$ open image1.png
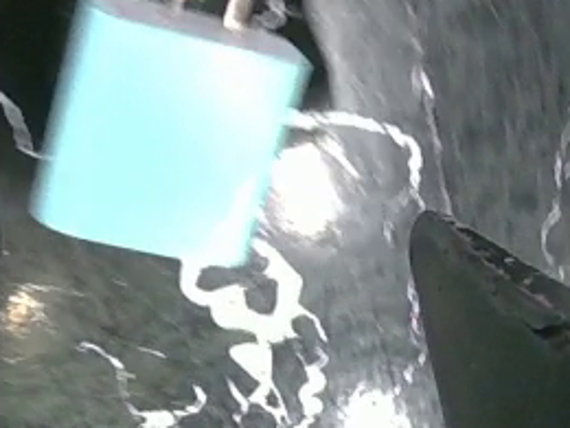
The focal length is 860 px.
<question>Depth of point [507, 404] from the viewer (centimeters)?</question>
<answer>It's 11.0 cm away.</answer>
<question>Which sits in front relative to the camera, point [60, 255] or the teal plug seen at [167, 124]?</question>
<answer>The teal plug seen at [167, 124] is nearer the lens.</answer>
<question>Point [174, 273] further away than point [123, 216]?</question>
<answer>Yes</answer>
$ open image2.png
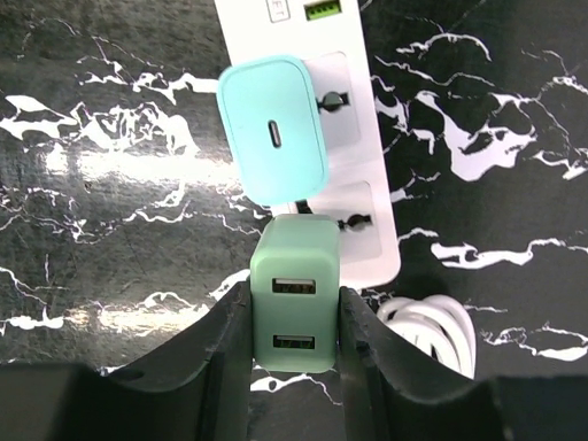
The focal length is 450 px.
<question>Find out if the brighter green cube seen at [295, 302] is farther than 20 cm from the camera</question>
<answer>No</answer>
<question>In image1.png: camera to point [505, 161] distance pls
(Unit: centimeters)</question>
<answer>Estimated at 20.0 cm.</answer>
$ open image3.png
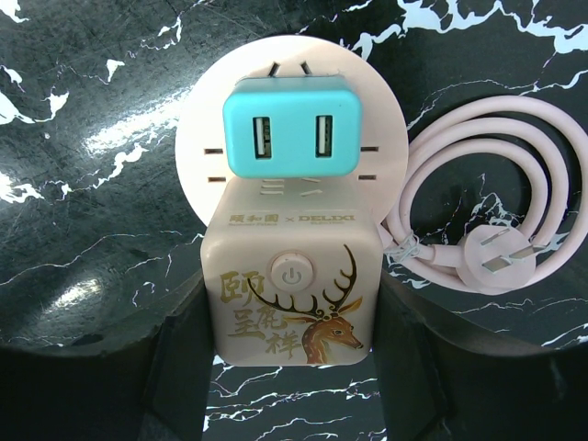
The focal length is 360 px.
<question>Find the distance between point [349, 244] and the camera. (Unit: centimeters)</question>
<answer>10.6 cm.</answer>
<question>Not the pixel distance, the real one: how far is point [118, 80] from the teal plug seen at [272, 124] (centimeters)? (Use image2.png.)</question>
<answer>Just about 10.1 cm.</answer>
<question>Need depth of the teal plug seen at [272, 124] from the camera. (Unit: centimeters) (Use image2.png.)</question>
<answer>I'd estimate 13.2 cm.</answer>
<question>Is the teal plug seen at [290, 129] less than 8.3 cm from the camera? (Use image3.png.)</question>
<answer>No</answer>
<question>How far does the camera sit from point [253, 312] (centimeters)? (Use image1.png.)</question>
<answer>About 20.4 cm from the camera.</answer>
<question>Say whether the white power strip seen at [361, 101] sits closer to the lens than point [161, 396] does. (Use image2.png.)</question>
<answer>No</answer>
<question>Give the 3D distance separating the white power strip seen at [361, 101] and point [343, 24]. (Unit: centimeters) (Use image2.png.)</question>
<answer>Roughly 2.7 cm in a straight line.</answer>
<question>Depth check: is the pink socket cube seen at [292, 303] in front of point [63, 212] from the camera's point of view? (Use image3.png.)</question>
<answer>Yes</answer>
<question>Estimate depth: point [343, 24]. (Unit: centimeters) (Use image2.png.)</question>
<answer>Roughly 16.2 cm from the viewpoint.</answer>
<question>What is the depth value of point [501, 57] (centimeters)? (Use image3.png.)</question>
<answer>Maybe 16.2 cm.</answer>
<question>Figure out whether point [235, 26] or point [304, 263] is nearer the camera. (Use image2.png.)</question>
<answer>Point [304, 263] is nearer.</answer>
